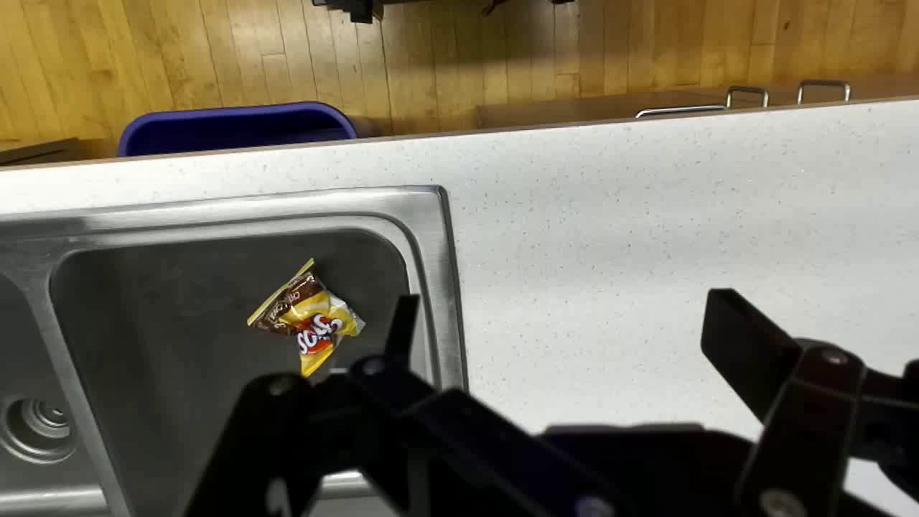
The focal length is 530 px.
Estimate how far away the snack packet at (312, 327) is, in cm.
66.7
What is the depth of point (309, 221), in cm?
49.0
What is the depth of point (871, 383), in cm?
11.4
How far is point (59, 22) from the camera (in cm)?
123.0
